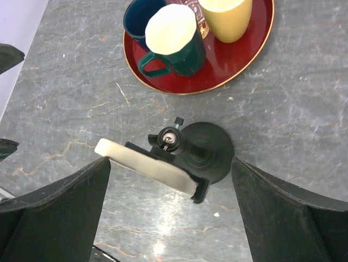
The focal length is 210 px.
[request] What's the left-right separation from the fingertips to the phone stand near 211,148?
A) right: 69 mm
B) left: 69 mm
[reply] A) right: 69 mm
[request] Along the gripper's pointing direction, how far is the fingertip plane from the phone stand near 211,148?
A) 34 mm
B) 67 mm
C) 135 mm
[reply] C) 135 mm
[request] Relative to my gripper, is the red tray near 260,49 on the left or the right?
A) right
B) left
[reply] A) right
[request] Would moving the gripper 600 mm in its pointing direction leave it still before the red tray near 260,49?
A) No
B) Yes
[reply] A) No
